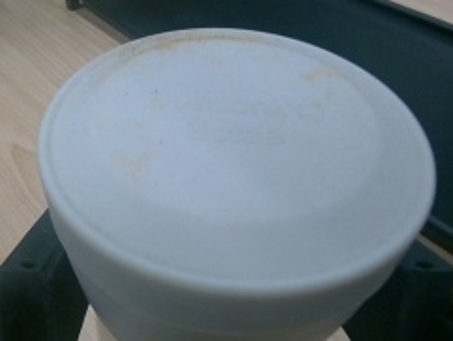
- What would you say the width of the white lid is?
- 5.9 cm
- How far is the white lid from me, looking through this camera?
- 6.0 cm
